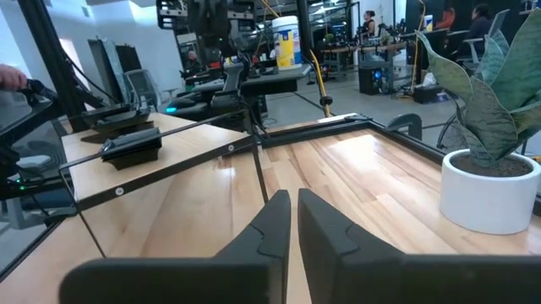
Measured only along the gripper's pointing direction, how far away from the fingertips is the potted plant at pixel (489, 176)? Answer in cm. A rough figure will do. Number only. 20
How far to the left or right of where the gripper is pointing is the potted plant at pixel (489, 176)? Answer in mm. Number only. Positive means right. +249
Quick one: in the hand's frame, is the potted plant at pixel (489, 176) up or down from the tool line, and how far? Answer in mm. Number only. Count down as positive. +80
